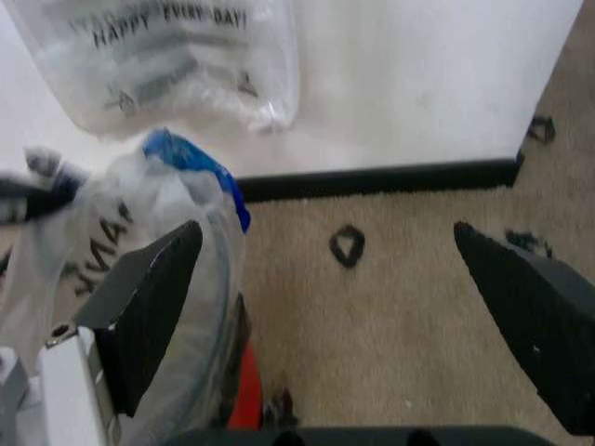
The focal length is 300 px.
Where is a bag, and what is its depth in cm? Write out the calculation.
Location: (118, 60)
Endpoints: (38, 66), (297, 66)
Size in pixels = 297 − 38 = 259 px
Real size ≈ 31.1 cm
Depth = focal length × real size / size in pixels = 300 × 31.1 / 259 = 36.0 cm
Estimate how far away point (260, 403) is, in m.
0.428
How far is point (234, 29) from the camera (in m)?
0.364
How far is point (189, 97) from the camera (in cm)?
44.7
